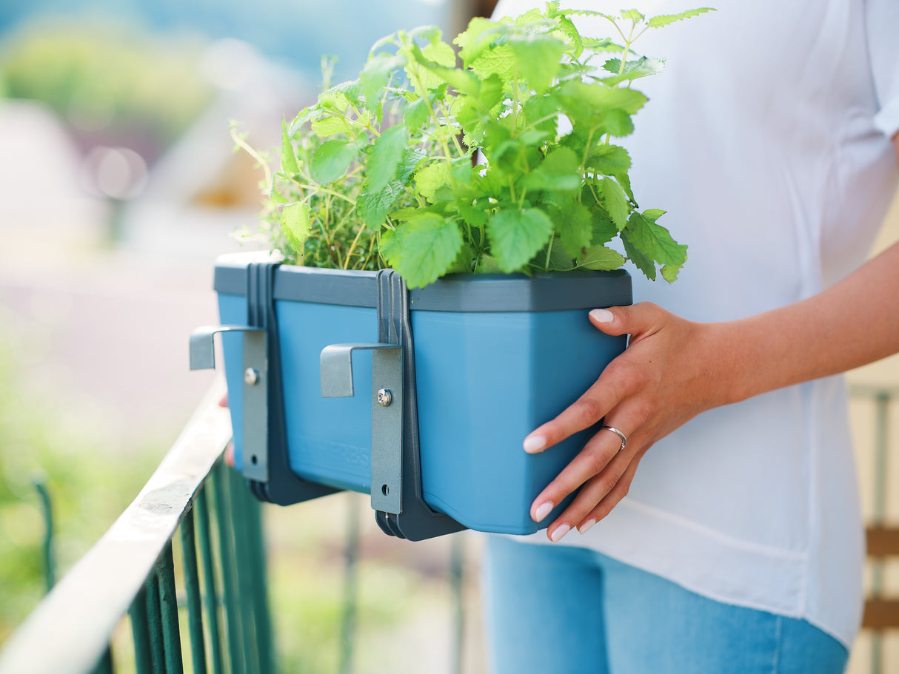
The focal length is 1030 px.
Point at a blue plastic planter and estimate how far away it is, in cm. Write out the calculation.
Position in the image: (457, 378)
Opposite edges: (226, 360), (583, 389)
Span in pixels = √((583 − 226)² + (389 − 360)²) = 358 px
Actual span ≈ 24.5 cm
Distance from the camera = focal length × actual span / span in pixels = 1030 × 24.5 / 358 = 70.5 cm
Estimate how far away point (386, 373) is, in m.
0.730
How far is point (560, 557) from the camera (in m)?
0.954
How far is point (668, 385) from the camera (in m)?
0.736
